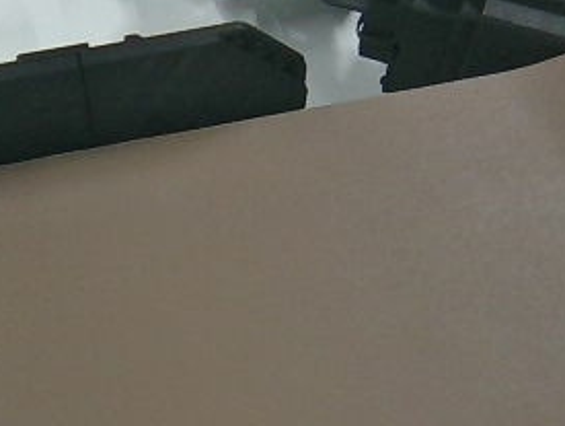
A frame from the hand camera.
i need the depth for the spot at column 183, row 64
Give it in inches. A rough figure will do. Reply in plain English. The spot at column 183, row 64 has a depth from the camera of 17 in.
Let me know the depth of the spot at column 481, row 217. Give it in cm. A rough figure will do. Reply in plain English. From where the picture was taken, the spot at column 481, row 217 is about 45 cm away.
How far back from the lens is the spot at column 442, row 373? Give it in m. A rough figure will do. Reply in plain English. The spot at column 442, row 373 sits 0.41 m from the camera.
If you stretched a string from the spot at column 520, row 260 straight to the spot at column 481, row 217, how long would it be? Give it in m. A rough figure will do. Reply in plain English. Measured in 3D, the distance from the spot at column 520, row 260 to the spot at column 481, row 217 is 0.03 m.
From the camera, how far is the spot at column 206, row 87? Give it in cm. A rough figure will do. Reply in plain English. From the viewpoint of this photo, the spot at column 206, row 87 is 45 cm away.
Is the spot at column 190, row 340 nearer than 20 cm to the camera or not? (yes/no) no
